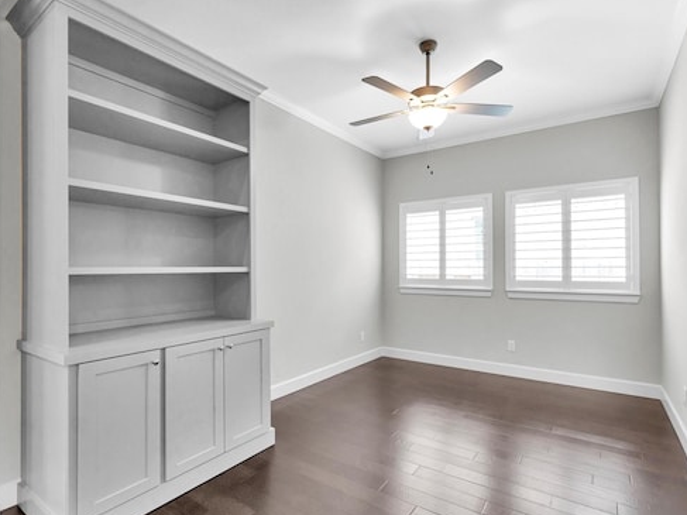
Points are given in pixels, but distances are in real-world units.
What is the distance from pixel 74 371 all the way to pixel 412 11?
275 cm

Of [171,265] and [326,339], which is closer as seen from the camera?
[171,265]

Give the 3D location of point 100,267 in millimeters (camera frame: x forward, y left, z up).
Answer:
(2345, 1382, -57)

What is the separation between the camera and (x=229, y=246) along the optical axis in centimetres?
311

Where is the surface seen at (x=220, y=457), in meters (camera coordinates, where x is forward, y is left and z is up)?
(2.54, 0.76, -1.25)

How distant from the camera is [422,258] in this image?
5.25m

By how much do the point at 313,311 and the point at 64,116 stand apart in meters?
2.87

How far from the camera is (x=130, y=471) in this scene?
6.93 ft

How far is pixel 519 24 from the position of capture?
264cm

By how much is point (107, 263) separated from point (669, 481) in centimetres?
366

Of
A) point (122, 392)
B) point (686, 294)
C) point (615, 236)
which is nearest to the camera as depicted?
point (122, 392)

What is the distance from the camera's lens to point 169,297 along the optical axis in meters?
2.92

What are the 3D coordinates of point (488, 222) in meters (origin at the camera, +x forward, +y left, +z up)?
(4.71, -1.72, 0.42)

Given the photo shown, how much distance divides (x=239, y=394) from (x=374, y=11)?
2.62 meters

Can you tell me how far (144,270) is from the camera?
90.6 inches

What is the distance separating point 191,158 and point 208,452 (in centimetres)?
205

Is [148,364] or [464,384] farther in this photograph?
[464,384]

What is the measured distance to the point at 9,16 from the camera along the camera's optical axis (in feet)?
7.32

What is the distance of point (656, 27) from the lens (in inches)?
103

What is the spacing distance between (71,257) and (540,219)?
426 cm

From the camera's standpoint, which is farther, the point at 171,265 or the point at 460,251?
the point at 460,251

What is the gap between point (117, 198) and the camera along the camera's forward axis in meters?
2.40

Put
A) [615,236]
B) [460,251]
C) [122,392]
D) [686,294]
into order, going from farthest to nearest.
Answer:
[460,251]
[615,236]
[686,294]
[122,392]
